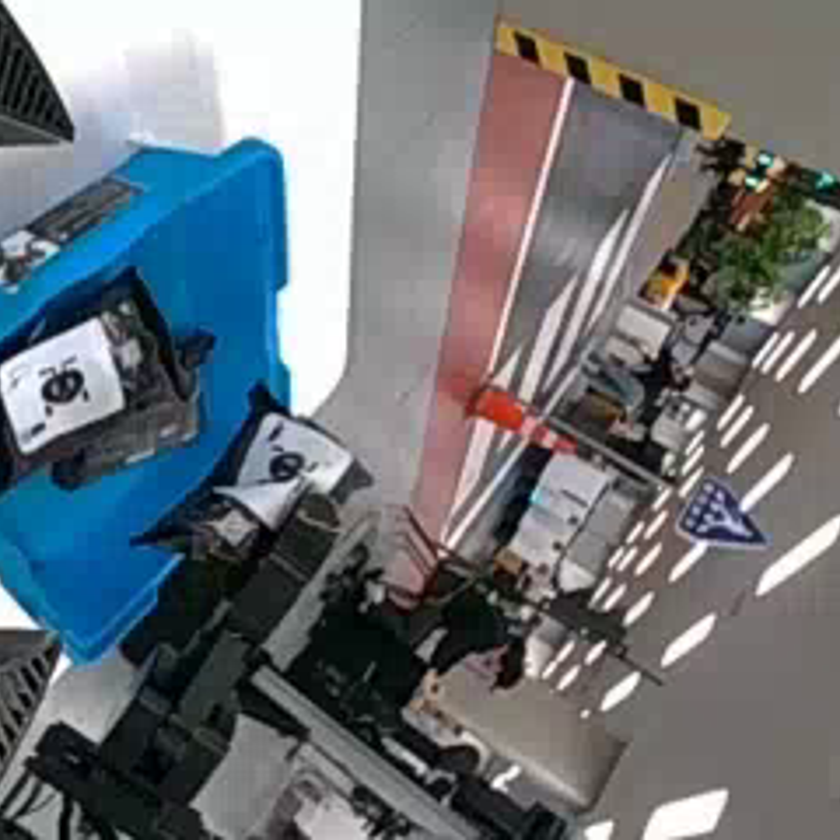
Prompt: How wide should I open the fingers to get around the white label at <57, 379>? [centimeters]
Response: Looks like 6.2 cm.

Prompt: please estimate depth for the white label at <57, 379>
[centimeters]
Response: 40.4 cm or so.

